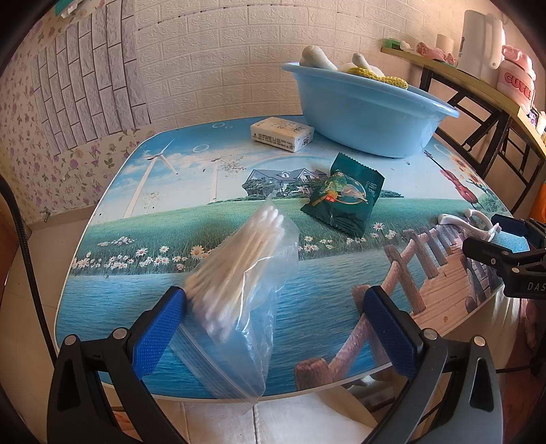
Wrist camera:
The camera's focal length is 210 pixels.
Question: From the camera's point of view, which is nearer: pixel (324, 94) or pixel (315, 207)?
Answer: pixel (315, 207)

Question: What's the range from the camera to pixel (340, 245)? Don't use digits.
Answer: fourteen centimetres

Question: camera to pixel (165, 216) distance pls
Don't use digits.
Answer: sixteen centimetres

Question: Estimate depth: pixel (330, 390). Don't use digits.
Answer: eight centimetres

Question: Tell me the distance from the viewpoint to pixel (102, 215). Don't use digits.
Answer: sixteen centimetres

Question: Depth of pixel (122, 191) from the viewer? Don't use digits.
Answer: nineteen centimetres

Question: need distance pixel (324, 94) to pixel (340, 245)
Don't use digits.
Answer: sixteen centimetres

